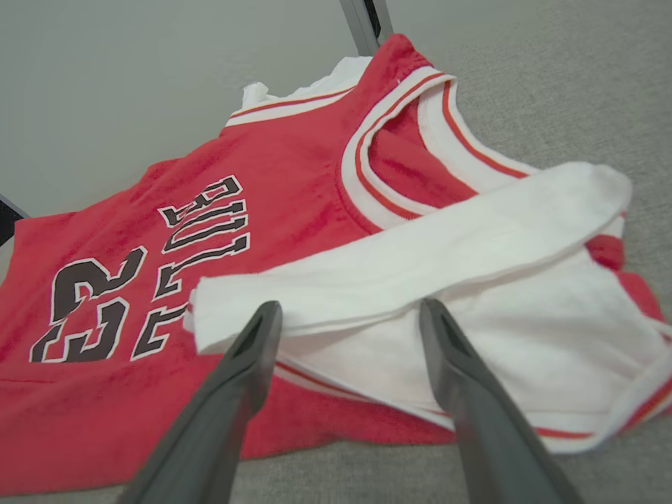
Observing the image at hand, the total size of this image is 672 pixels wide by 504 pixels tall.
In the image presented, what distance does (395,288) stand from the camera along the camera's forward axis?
10.9cm

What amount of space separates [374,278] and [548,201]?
0.061 metres

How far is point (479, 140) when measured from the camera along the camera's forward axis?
166 mm

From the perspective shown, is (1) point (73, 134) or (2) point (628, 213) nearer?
(2) point (628, 213)

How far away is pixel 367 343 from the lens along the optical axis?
105 millimetres

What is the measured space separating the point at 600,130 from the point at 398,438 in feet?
0.481

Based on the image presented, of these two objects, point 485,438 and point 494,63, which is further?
point 494,63

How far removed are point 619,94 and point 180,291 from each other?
0.230 m

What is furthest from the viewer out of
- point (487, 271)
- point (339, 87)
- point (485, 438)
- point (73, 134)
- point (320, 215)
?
point (73, 134)

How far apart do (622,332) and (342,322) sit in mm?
73

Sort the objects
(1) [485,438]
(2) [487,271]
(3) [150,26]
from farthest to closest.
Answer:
(3) [150,26] > (2) [487,271] > (1) [485,438]

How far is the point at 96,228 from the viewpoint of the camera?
0.924 ft

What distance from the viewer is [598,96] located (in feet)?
0.510

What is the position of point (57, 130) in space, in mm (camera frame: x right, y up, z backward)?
(-581, 254, -726)

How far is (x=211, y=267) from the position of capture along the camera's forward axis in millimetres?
182

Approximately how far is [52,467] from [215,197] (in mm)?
155

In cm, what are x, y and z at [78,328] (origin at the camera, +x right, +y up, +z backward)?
(-14.8, -4.4, -20.2)

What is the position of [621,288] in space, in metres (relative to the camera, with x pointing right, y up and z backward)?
(0.077, -0.010, -0.090)

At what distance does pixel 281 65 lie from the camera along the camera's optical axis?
1.950 feet

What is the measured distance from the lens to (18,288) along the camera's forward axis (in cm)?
27.6

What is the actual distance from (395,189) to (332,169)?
0.044 meters

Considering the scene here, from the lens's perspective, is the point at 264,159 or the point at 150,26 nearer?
the point at 264,159

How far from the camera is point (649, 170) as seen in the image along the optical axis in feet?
0.393
